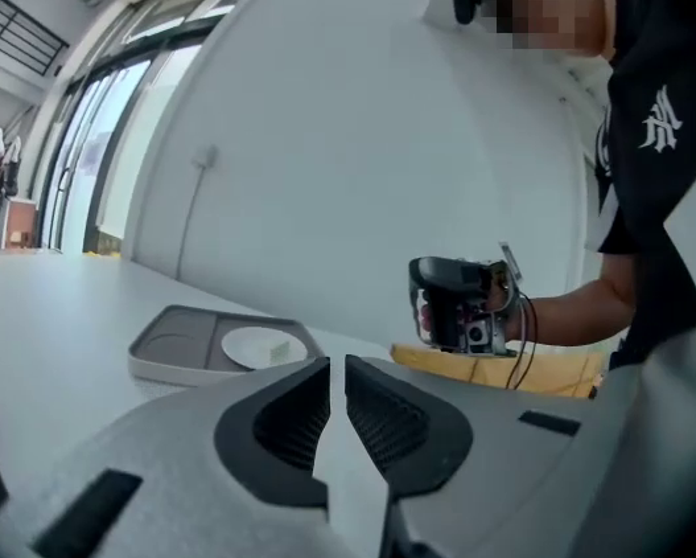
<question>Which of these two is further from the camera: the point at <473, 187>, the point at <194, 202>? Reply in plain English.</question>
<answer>The point at <473, 187> is farther.</answer>
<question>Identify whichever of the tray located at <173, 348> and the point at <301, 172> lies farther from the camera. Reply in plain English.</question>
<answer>Farther: the point at <301, 172></answer>
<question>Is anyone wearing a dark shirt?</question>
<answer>Yes, the person at right.</answer>
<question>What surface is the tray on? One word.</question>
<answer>Table</answer>
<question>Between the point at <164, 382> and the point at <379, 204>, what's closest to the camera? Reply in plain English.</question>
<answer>The point at <164, 382> sits closer.</answer>
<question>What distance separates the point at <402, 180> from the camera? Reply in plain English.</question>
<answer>70.9cm.</answer>
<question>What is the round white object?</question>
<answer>It is a small plate with a pale piece of something on it.</answer>
